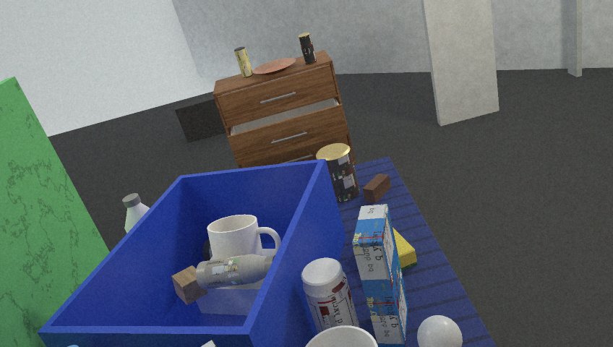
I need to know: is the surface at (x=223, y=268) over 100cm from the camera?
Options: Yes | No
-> No
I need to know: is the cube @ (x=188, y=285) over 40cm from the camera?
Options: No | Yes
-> Yes
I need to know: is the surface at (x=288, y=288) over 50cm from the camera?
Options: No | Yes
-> Yes
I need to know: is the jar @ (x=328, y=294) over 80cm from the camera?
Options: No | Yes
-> No
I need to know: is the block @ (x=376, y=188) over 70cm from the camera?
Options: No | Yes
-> Yes
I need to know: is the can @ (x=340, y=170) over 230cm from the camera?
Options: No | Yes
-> No
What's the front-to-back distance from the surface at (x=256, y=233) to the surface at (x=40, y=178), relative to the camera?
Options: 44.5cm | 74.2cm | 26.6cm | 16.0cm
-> 26.6cm
